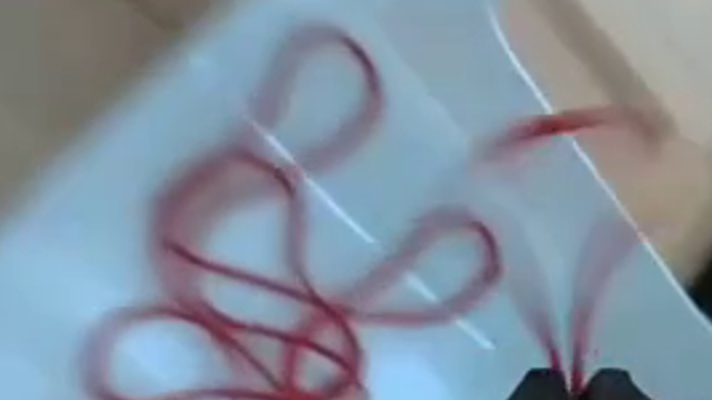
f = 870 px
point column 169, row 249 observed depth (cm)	24
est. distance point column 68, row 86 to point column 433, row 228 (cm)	10
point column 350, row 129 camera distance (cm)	25
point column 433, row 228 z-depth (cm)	26
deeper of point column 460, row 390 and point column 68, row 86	point column 460, row 390
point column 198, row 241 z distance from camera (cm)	24
